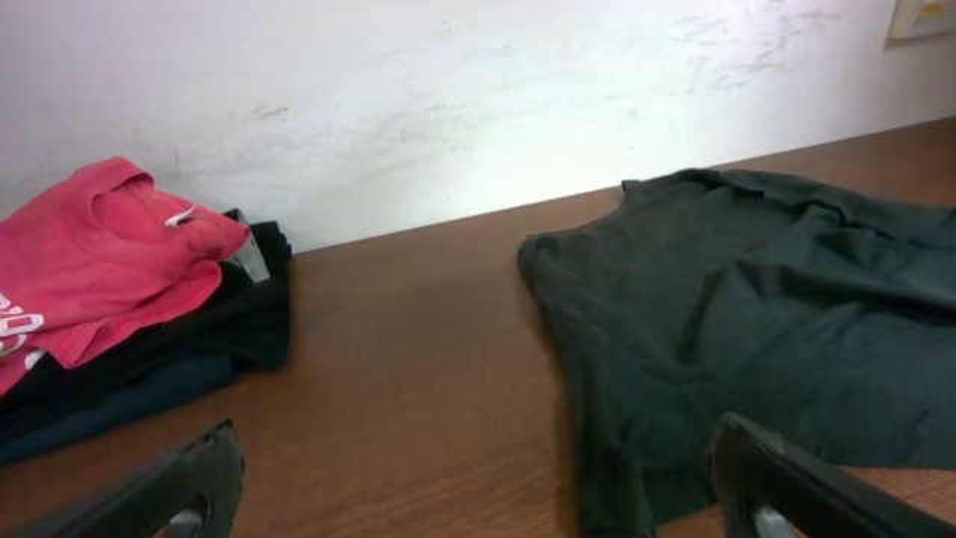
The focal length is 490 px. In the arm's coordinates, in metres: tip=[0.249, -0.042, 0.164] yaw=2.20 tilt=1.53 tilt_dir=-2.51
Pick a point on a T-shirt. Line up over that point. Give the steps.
T-shirt: pixel (111, 263)
Going straight down, the gripper lands: below the picture
Error right in the picture: about -0.291 m
Error up in the picture: about 0.260 m
Picture right, in the arm's axes = (cos(yaw), sin(yaw)) = (cos(2.20), sin(2.20)) = (-0.589, 0.808)
Picture up, in the arm's axes = (-sin(yaw), cos(yaw)) = (-0.808, -0.589)
Move = error right * picture right + error up * picture up = -0.291 * (-0.589, 0.808) + 0.260 * (-0.808, -0.589) = (-0.039, -0.388) m
New position = tip + move = (0.249, -0.042) + (-0.039, -0.388) = (0.210, -0.430) m
Length of the move = sqrt((-0.039)^2 + (-0.388)^2) = 0.390 m
Lined up to begin with (within 0.02 m)? 0.390 >= 0.02, so no
